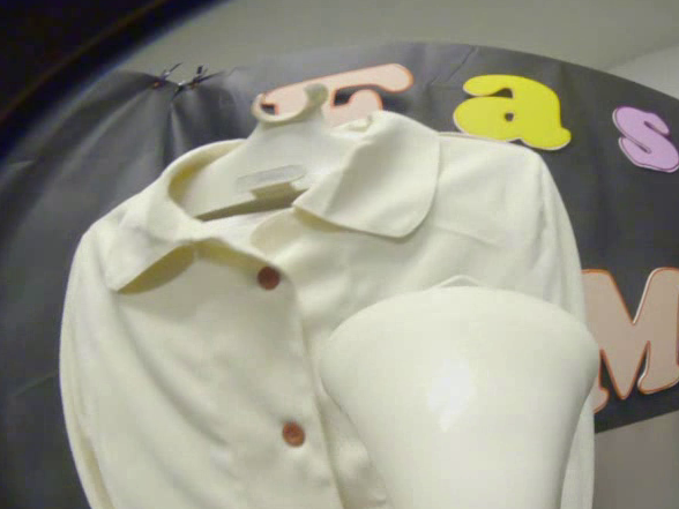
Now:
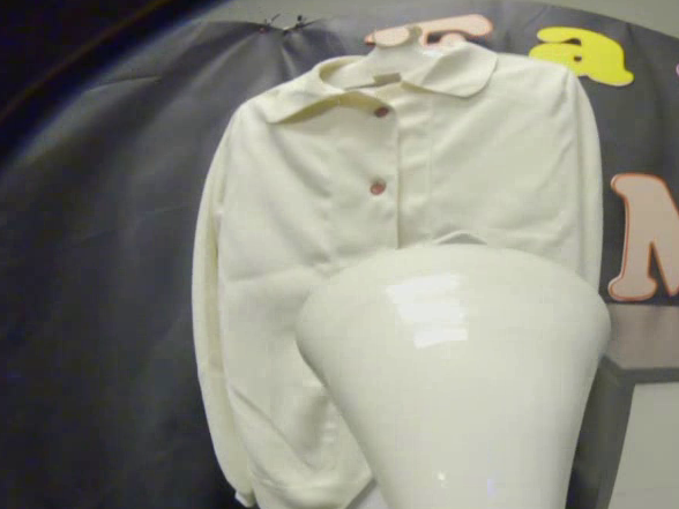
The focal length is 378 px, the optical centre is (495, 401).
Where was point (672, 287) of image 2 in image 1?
[623, 391]
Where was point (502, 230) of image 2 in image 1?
hidden
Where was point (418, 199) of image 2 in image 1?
[358, 444]
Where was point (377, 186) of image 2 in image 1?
[291, 427]
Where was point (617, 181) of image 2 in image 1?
hidden
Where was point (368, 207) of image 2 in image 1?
[289, 461]
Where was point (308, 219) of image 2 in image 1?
[211, 476]
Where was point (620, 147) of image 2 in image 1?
hidden
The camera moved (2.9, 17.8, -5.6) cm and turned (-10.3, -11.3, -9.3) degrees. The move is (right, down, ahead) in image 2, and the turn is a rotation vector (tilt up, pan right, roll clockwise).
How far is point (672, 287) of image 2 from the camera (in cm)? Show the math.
Match in image 1: (623, 391)
Lens distortion: too large to triangulate
Depth ~ 71.1 cm
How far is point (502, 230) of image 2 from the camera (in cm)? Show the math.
Match in image 1: hidden, so can't triangulate
Depth ~ 28.9 cm
